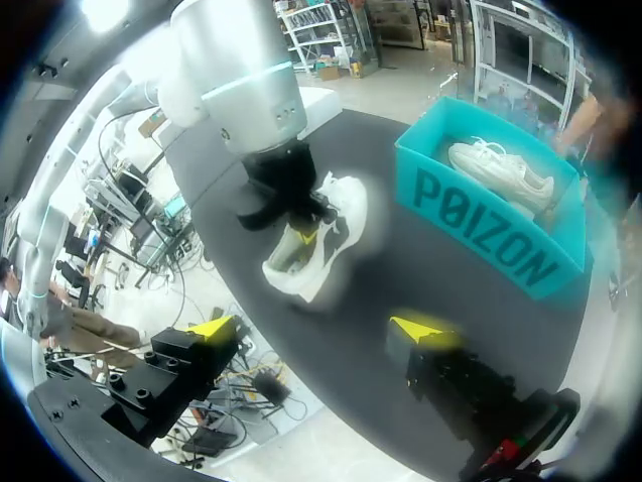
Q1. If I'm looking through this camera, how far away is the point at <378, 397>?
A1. 0.280 m

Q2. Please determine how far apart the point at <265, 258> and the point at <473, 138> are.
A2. 0.618 m

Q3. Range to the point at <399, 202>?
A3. 0.442 m

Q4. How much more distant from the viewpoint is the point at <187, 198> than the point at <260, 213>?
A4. 0.502 m

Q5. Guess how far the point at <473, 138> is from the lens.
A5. 0.404 m

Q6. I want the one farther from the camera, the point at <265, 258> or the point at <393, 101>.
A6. the point at <393, 101>

